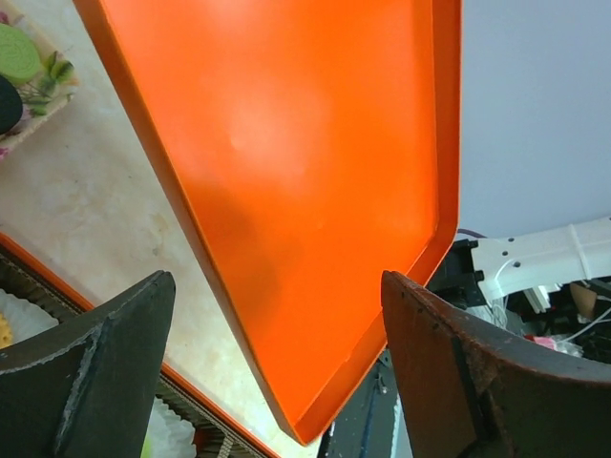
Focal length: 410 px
Give me the range from the camera to the surface at [21, 188].

about 26.9cm

Is it more than 9.2cm from the camera to the surface at [345, 30]?

yes

Work out how far the surface at [300, 411] is from the camera's viewpoint.

about 22.7cm

Please compute the straight-line distance between the surface at [118, 328] and the surface at [18, 38].

about 30.4cm

Does the camera see the surface at [118, 328] from a shorter distance than the surface at [15, 158]?

yes

What depth does the camera see the surface at [18, 38] at?

about 28.8cm

distance camera the surface at [87, 393]

about 8.0cm

